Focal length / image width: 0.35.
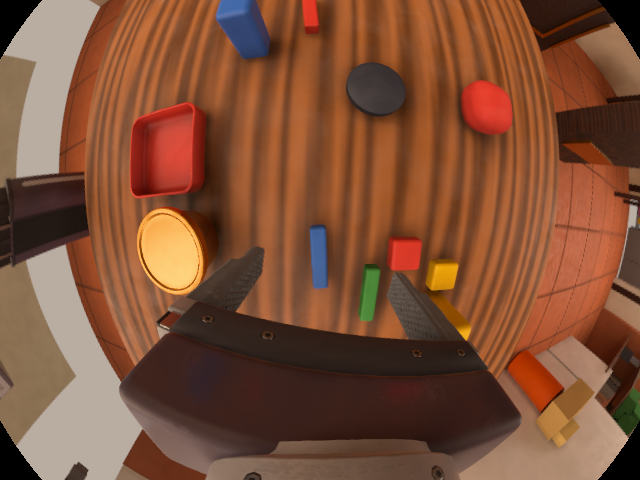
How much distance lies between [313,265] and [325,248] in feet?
0.070

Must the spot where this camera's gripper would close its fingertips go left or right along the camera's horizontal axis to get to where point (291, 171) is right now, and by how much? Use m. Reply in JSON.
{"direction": "left", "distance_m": 0.036}

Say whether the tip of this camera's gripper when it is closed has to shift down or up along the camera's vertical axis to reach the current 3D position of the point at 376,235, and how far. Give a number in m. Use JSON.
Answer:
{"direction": "up", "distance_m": 0.033}

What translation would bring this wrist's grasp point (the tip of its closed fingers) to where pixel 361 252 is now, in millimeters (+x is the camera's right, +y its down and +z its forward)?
(38, -15, 53)

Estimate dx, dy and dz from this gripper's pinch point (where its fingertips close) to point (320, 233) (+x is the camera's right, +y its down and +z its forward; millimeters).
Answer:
(-6, -35, 30)

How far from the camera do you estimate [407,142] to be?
0.678 feet

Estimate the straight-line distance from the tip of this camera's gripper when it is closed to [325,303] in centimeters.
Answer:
8.3

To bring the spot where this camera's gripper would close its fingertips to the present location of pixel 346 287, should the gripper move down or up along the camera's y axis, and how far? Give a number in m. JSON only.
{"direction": "down", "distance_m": 0.026}

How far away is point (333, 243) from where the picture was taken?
23.4 centimetres

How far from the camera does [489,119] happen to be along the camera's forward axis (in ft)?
0.505

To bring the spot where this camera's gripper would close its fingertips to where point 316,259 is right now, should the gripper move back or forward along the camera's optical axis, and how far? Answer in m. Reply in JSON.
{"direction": "forward", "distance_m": 0.036}

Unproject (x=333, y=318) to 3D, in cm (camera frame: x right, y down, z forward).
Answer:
(1.6, 9.5, 25.7)

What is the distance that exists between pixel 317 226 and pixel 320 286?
63 millimetres

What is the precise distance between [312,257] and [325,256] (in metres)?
0.013

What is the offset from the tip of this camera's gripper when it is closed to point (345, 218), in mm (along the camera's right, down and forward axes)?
(20, -51, 44)

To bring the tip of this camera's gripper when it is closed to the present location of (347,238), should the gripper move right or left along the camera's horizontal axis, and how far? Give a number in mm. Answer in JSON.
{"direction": "right", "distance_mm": 22}

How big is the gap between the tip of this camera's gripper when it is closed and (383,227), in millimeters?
87

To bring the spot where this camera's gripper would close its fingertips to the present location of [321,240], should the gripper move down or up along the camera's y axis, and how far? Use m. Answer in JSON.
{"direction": "up", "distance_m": 0.028}

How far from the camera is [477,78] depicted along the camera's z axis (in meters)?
0.180

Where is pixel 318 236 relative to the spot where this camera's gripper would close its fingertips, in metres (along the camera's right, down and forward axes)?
(-0.008, -0.032, 0.030)
